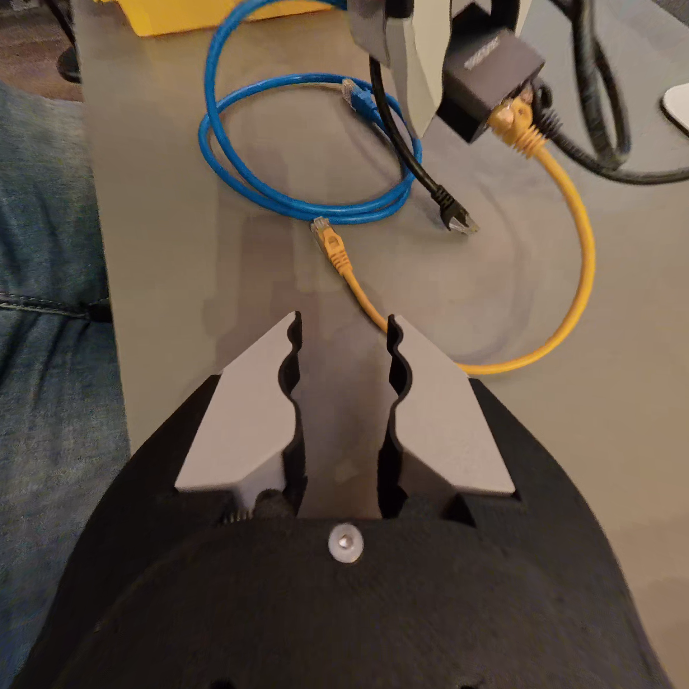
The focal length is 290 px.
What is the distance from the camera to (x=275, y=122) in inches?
9.10

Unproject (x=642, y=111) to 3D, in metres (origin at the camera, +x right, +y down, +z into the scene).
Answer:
(0.256, -0.201, 0.248)

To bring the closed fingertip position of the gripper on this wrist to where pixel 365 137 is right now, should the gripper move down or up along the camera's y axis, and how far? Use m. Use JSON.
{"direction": "up", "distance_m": 0.149}

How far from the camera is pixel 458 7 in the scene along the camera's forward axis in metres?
0.30

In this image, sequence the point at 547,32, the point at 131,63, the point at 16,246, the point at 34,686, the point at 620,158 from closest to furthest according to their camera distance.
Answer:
the point at 34,686
the point at 620,158
the point at 16,246
the point at 131,63
the point at 547,32

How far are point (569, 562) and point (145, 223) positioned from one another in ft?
0.83

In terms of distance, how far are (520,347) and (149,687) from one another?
0.622 feet

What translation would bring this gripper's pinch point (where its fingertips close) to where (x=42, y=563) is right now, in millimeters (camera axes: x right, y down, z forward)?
(-173, 140, 13)

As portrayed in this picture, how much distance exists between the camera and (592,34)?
0.363 ft

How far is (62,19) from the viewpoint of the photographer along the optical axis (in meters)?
1.18

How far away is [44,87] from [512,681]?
2.17 metres

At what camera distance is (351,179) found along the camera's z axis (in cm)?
21.3

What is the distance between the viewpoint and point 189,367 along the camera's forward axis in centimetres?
16.0

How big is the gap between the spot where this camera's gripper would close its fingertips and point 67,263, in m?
0.24

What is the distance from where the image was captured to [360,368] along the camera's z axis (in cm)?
16.3

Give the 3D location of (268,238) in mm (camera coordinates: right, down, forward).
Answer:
(-50, -70, 192)

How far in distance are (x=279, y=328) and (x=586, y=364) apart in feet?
0.57

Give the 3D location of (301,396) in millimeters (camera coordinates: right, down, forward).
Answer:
(-23, 28, 156)

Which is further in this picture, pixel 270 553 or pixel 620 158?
pixel 620 158

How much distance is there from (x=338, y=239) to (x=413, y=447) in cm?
14.2

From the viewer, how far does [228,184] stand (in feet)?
0.64

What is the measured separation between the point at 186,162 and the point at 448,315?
0.22 meters

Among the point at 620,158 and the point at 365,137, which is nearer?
the point at 620,158

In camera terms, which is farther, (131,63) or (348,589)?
(131,63)

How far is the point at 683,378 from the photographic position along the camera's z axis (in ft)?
0.54

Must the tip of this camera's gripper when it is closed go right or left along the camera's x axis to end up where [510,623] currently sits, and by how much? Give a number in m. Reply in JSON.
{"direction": "right", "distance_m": 0.023}

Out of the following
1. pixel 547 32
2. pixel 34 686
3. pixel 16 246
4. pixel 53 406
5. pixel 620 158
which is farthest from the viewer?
pixel 547 32
